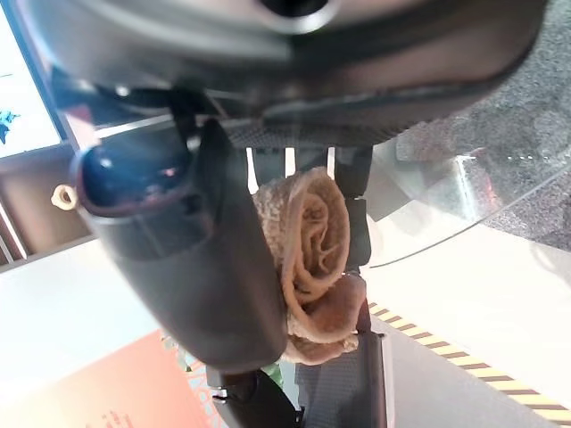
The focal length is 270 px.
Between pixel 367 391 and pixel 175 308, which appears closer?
pixel 175 308

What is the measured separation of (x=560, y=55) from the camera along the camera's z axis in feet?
1.435

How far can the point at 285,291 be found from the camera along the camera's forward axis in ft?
0.293

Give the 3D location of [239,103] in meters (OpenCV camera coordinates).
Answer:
(-0.010, -0.027, 0.061)

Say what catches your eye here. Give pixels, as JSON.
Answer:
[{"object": "rolled cloth", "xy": [309, 249]}]

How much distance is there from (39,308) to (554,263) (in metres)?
1.847

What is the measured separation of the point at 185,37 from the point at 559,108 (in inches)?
26.41

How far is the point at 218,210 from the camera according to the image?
6.8 centimetres

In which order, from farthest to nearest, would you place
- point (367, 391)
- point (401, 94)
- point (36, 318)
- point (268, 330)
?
1. point (36, 318)
2. point (367, 391)
3. point (268, 330)
4. point (401, 94)

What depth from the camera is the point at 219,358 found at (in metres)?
0.085

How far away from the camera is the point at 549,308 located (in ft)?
1.853

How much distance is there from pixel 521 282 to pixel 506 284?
35 millimetres

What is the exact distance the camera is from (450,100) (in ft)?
0.201

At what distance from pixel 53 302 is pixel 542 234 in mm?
1791

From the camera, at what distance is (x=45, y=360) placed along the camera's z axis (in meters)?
1.222

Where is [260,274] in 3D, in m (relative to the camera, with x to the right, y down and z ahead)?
(-0.006, 0.015, 0.080)

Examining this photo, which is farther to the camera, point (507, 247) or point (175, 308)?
point (507, 247)

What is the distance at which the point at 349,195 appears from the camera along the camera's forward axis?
0.467ft
